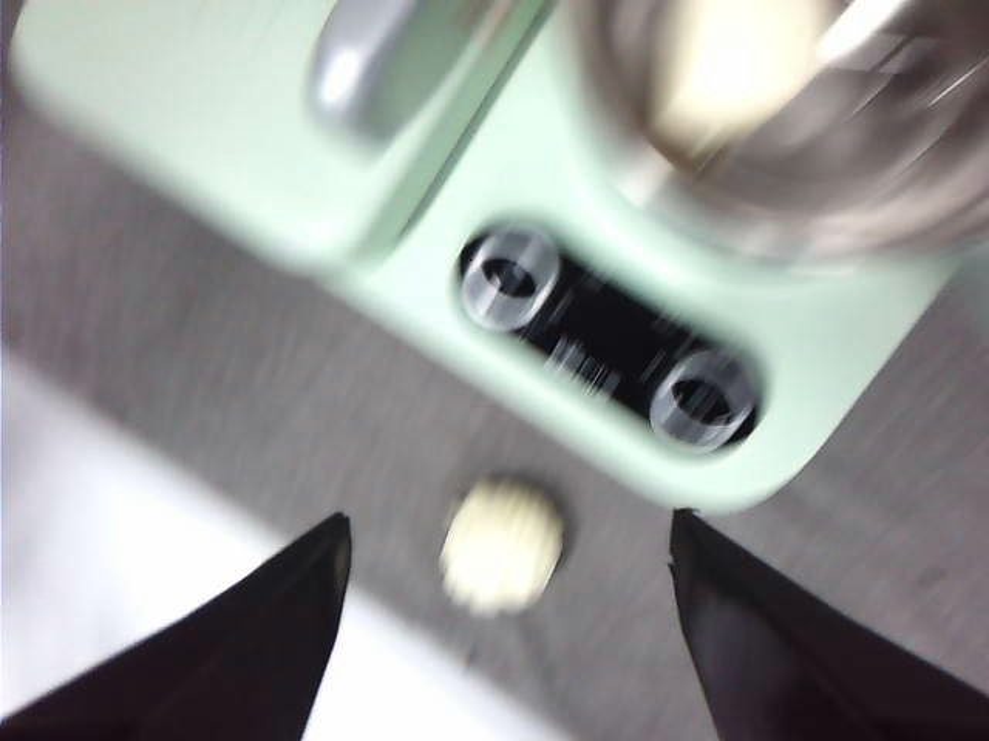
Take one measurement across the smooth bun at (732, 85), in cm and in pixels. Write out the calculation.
Physical size ~ 4.5 cm
Opposite edges: (651, 85), (804, 85)
Apparent size = 804 - 651 = 153 px
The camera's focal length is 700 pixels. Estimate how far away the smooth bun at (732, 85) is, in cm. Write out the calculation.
Depth = focal length * physical size / apparent size = 700 * 4.5 / 153 = 20.6 cm
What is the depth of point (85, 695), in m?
0.071
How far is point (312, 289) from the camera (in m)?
0.345
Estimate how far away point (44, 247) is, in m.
0.360
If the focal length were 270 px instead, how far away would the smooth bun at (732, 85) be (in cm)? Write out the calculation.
Depth = focal length * physical size / apparent size = 270 * 4.5 / 153 = 7.9 cm
